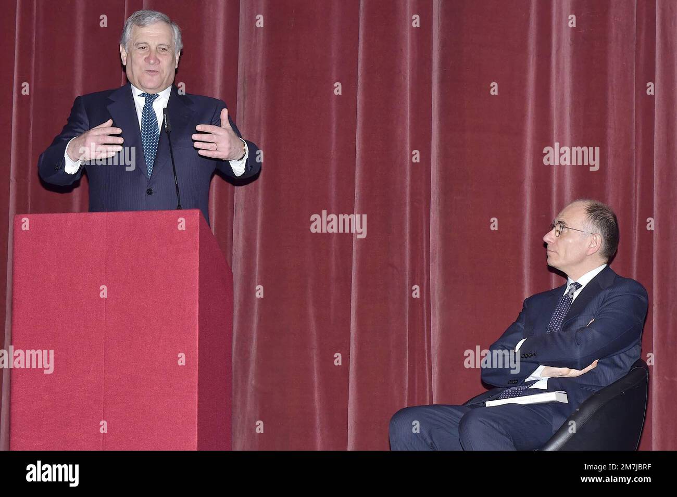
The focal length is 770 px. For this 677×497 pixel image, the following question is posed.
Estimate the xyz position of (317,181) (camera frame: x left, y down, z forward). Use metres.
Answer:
(0.10, -0.31, 3.61)

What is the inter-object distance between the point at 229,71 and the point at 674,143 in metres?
2.11

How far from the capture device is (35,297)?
2023 mm

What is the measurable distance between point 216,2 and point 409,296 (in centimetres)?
169

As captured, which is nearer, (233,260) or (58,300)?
(58,300)

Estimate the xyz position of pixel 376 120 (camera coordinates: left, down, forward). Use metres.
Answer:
(-0.18, -0.60, 3.62)

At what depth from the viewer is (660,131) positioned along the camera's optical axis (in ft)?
11.8

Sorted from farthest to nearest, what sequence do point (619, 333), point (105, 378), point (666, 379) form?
point (666, 379) > point (619, 333) > point (105, 378)

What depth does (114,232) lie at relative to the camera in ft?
6.64

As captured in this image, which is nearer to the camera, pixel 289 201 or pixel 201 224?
pixel 201 224

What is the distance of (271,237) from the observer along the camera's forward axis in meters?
3.62

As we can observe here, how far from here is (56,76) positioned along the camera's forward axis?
3.76 m

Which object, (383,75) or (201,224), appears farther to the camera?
(383,75)

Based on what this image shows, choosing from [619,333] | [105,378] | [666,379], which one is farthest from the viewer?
[666,379]

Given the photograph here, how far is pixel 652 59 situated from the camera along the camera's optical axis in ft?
12.0

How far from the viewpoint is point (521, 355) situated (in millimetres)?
2652

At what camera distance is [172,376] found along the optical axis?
6.47 feet

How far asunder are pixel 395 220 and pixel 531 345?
1129mm

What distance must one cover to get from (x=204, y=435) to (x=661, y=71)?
277cm

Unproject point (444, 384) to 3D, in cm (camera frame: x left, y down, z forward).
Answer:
(-49, 63, 355)

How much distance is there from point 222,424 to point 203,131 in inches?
40.1

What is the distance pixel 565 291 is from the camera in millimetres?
2896

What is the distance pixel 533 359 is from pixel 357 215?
4.15 ft
